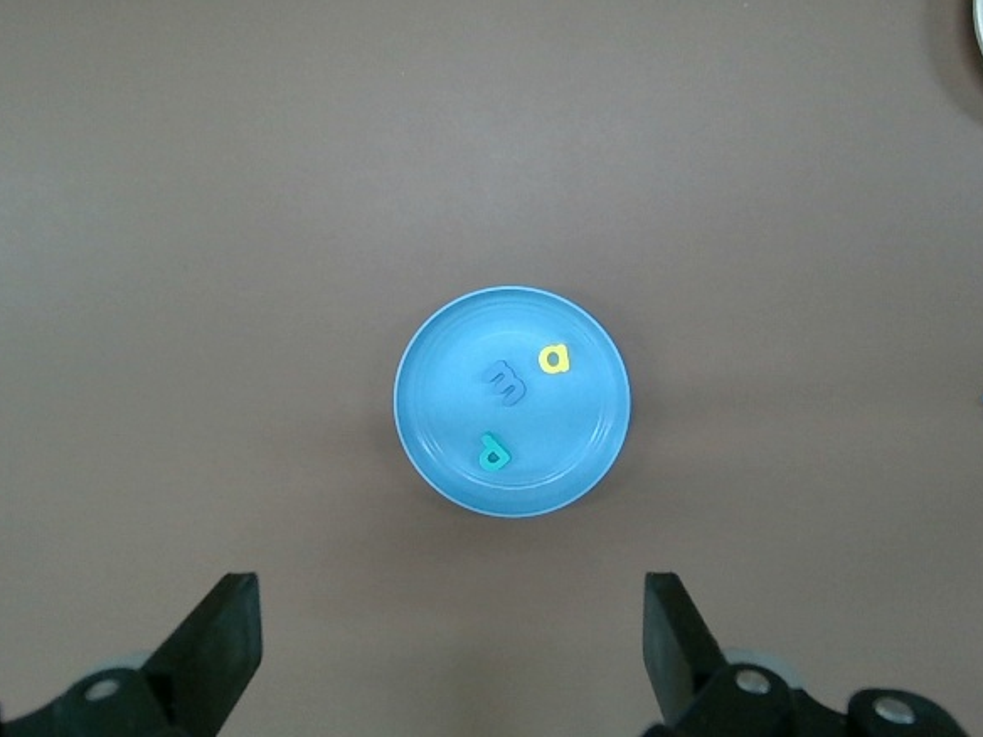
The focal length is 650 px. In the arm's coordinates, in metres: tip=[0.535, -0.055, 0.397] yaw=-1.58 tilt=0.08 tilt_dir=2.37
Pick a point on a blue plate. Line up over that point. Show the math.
Blue plate: pixel (510, 396)
Where the gripper would land: (509, 344)
Error right in the picture ≈ 0.000 m
Error up in the picture ≈ -0.045 m
Picture right, in the arm's axes = (cos(yaw), sin(yaw)) = (cos(-1.58), sin(-1.58)) = (-0.009, -1.000)
Picture up, in the arm's axes = (-sin(yaw), cos(yaw)) = (1.000, -0.009)
Move = error right × picture right + error up × picture up = 0.000 × (-0.009, -1.000) + (-0.045) × (1.000, -0.009) = (-0.045, 0.000) m
Target = tip + move = (0.535, -0.055) + (-0.045, 0.000) = (0.490, -0.055) m
Length of the move = √((-0.045)² + 0.000²) = 0.045 m
Already lined up (within 0.02 m)? 0.045 ≥ 0.02, so no
